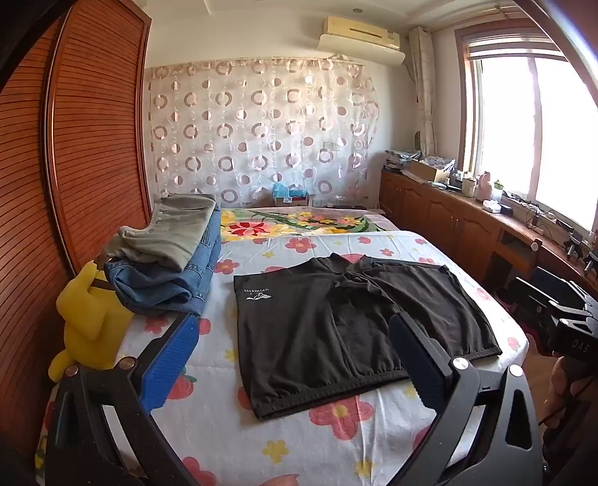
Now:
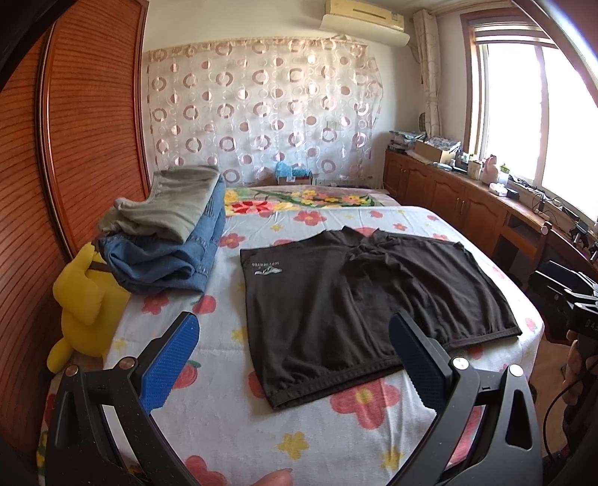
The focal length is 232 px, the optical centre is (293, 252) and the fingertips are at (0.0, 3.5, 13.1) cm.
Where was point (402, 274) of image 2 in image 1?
[383, 300]
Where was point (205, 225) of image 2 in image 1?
[202, 254]
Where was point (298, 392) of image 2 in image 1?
[281, 405]
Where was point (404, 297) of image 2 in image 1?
[384, 322]
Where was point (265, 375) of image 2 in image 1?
[252, 390]
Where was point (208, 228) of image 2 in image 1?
[204, 256]
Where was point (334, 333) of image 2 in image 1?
[315, 355]
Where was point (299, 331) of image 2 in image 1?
[284, 353]
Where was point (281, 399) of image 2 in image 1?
[265, 411]
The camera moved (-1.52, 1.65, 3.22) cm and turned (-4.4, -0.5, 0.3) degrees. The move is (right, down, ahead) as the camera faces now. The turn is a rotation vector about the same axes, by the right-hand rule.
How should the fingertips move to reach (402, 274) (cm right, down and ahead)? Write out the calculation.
Match in image 1: (383, 300)
Lens distortion: too large to triangulate
Depth ≈ 31.9 cm
Right of the camera ≈ 16.3 cm
Down from the camera ≈ 3.2 cm
Offset = (right, down, depth) - fingertips = (16.3, 3.2, 31.9) - (0.0, 3.5, 13.1) = (16.3, -0.3, 18.8) cm
Between the fingers? no
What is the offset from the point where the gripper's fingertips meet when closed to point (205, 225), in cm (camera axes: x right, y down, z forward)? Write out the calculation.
Match in image 1: (202, 254)
Lens distortion: too large to triangulate
Depth ≈ 33.1 cm
Right of the camera ≈ -13.2 cm
Down from the camera ≈ -4.1 cm
Offset = (right, down, depth) - fingertips = (-13.2, -4.1, 33.1) - (0.0, 3.5, 13.1) = (-13.2, -7.6, 20.0) cm
Between the fingers? no
